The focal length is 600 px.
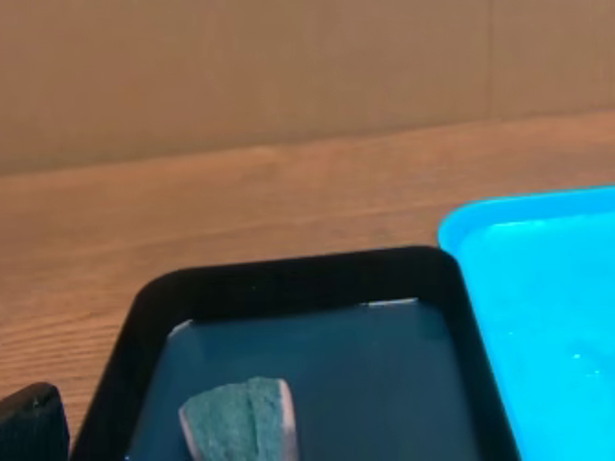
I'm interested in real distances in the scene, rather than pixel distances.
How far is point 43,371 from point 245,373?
0.131 m

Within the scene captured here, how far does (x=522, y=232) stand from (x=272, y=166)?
0.259 meters

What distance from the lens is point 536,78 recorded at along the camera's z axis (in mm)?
585

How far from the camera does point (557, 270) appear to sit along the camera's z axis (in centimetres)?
38.3

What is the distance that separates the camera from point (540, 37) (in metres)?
0.563

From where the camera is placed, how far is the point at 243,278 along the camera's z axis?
0.373 metres

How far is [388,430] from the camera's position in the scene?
29.4 cm

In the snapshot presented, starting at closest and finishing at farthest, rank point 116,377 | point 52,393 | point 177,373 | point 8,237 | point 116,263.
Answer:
point 52,393, point 116,377, point 177,373, point 116,263, point 8,237

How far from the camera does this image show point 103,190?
1.950 feet

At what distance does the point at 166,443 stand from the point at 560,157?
407mm

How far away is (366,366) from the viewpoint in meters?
0.333

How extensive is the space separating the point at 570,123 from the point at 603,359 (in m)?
0.338

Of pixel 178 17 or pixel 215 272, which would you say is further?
pixel 178 17

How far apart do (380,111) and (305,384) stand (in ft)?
1.166

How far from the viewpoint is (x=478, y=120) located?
0.613 meters

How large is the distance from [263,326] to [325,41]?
314mm

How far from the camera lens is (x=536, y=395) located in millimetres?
301

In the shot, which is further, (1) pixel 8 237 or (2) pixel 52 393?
(1) pixel 8 237

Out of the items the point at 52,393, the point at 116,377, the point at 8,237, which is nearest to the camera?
the point at 52,393

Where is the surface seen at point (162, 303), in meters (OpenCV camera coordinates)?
(-0.087, 0.044, 0.372)

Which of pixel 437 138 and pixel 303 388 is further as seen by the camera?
pixel 437 138

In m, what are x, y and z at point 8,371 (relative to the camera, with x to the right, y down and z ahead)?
(-0.182, 0.086, 0.383)

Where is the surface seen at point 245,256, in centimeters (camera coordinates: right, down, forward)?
(-4.6, 1.9, 45.5)
